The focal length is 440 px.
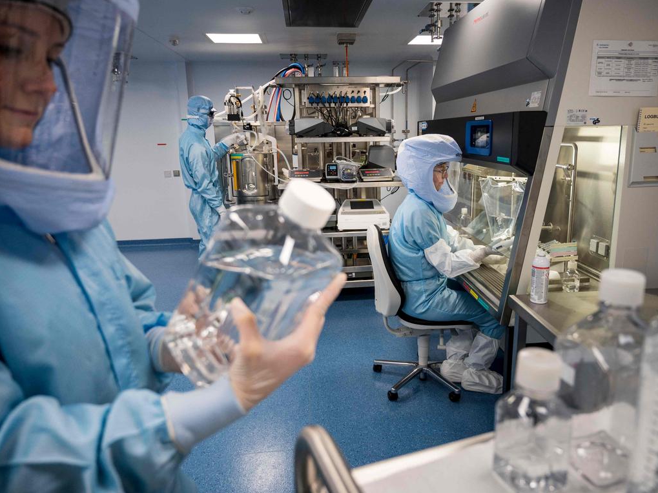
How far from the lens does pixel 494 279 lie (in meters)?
2.30

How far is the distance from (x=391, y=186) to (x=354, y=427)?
7.11 feet

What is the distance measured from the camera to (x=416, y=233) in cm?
244

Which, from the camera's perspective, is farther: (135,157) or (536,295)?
(135,157)

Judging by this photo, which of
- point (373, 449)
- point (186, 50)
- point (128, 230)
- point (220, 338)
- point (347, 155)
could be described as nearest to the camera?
point (220, 338)

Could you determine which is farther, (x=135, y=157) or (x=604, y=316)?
(x=135, y=157)

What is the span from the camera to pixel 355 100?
418 centimetres

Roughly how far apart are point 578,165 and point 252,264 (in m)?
1.74

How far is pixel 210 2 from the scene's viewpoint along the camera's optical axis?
3.48 m

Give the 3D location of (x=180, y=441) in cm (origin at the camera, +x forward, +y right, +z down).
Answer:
(73, -25, 32)

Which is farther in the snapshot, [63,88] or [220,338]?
[220,338]

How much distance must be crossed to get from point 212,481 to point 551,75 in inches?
88.9

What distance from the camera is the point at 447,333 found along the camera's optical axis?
11.2ft

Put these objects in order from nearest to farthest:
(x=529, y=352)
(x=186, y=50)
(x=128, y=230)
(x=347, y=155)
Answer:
(x=529, y=352) → (x=347, y=155) → (x=186, y=50) → (x=128, y=230)

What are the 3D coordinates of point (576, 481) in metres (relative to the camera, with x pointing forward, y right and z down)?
(0.64, 0.36, 0.35)

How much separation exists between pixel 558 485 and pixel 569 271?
5.36 feet

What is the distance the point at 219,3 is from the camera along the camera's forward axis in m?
3.52

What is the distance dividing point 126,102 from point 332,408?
5377 millimetres

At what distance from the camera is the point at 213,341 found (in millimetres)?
1016

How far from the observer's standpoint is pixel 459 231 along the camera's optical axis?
3.24 m

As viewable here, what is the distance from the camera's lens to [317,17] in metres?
2.90

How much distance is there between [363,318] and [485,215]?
1.43m

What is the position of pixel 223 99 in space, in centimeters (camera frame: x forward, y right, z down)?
(624, -152, -211)
